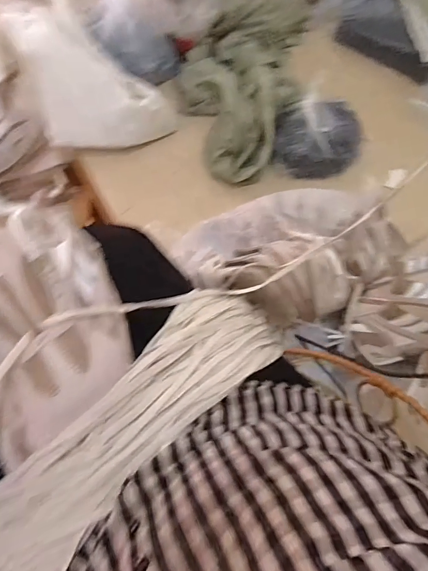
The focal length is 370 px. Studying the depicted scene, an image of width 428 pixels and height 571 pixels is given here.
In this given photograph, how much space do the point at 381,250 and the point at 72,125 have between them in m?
0.908

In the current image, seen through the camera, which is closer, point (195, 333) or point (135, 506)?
point (135, 506)

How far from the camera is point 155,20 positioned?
105.9 centimetres

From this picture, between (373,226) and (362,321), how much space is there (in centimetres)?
16.3

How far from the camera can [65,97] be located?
3.328 ft

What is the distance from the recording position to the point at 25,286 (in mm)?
351

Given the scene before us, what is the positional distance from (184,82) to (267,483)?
1261mm

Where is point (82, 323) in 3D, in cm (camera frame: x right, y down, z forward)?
(-12.7, 3.2, 37.4)

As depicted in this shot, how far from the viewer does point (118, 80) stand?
1.003 m

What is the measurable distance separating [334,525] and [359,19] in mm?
1607

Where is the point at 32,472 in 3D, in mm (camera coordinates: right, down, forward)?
(-161, 161, 365)

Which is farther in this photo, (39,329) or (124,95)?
(124,95)

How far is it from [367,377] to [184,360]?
22.2 centimetres

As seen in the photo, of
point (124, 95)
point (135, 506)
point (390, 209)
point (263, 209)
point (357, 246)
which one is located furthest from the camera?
point (390, 209)

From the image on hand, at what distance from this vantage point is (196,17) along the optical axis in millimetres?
1083

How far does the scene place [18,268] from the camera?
347 mm

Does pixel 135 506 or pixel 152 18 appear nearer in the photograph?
pixel 135 506

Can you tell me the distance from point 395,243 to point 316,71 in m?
0.989

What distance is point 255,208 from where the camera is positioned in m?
0.847

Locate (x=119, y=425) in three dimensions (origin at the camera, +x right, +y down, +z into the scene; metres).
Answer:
(-0.086, 0.122, 0.366)

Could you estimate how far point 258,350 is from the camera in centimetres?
44.2

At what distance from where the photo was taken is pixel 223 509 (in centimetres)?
29.4

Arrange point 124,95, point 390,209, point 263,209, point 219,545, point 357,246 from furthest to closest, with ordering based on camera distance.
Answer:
point 390,209 → point 124,95 → point 263,209 → point 357,246 → point 219,545
